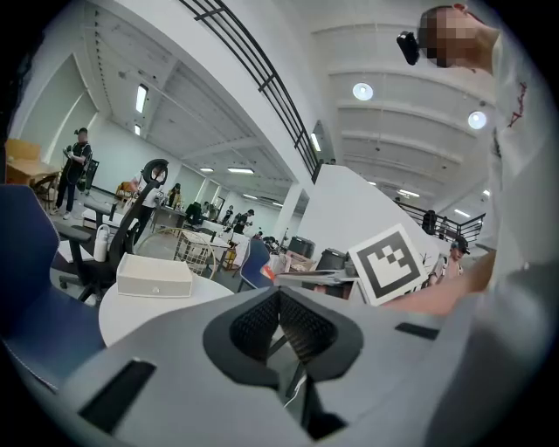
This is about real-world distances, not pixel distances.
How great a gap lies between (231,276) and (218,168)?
4.338m

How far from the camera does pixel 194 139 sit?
122.50 inches

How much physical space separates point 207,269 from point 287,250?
70.68 inches

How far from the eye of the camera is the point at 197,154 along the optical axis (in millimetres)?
3731

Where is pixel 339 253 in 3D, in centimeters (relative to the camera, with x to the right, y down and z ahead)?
(128.3, 65.3, 264.1)

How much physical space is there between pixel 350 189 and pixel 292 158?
83.64 inches

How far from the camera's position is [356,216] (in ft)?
11.132

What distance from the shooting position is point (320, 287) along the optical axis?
15.0 cm

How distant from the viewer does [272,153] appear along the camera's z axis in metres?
2.350

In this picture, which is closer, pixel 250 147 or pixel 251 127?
pixel 251 127

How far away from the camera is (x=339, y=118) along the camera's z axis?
4.270 m

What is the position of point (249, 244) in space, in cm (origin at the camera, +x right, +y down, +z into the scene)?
(-32.1, 22.4, 138.5)

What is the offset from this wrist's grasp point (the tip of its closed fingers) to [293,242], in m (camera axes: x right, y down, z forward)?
(0.326, 0.411, 3.055)

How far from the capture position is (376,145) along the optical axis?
447.5 centimetres

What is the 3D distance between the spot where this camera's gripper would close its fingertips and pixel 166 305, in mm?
451

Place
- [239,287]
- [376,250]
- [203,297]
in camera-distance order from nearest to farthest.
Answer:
[376,250], [203,297], [239,287]

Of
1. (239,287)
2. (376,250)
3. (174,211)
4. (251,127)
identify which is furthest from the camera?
(174,211)

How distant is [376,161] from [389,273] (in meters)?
7.650

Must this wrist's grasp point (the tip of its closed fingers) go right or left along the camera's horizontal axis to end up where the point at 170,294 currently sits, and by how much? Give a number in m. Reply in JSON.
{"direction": "left", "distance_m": 0.364}

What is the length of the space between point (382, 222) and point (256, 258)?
11.545 ft

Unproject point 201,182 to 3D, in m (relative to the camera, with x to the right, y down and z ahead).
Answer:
(-3.271, -1.734, 4.945)

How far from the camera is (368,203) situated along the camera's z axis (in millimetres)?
3348

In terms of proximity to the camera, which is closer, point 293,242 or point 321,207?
point 293,242

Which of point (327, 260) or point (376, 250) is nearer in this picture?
point (376, 250)

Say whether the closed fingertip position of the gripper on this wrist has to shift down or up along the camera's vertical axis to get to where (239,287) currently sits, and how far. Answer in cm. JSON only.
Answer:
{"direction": "down", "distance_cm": 63.5}

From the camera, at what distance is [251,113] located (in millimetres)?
1553

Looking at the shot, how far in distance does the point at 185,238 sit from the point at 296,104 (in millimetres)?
3683
